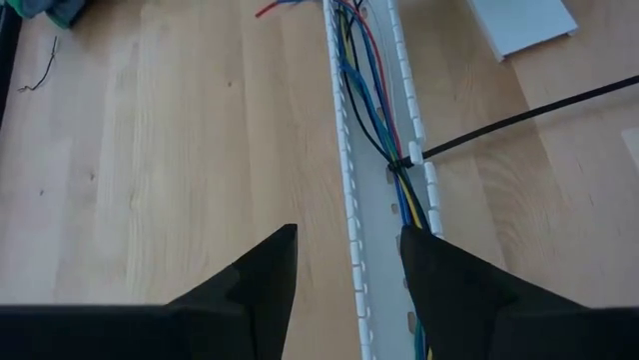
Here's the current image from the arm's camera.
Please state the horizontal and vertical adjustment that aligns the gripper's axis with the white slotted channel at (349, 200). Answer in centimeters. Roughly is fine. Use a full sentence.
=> The alignment correction needed for the white slotted channel at (349, 200) in gripper coordinates is 1 cm right and 2 cm down.
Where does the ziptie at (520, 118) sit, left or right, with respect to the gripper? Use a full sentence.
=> To grasp the ziptie at (520, 118), the jaws have to slide right.
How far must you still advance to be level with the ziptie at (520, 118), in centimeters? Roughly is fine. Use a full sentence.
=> The forward distance from the fingertips along the gripper's pointing direction to the ziptie at (520, 118) is 12 cm.
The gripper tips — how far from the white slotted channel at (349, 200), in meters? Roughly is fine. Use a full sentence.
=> The Euclidean distance from the gripper fingertips to the white slotted channel at (349, 200) is 0.09 m.
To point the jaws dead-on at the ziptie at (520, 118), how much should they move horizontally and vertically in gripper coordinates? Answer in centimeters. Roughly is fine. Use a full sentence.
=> The in-plane displacement from the gripper axis to the ziptie at (520, 118) amounts to 12 cm right and 2 cm up.
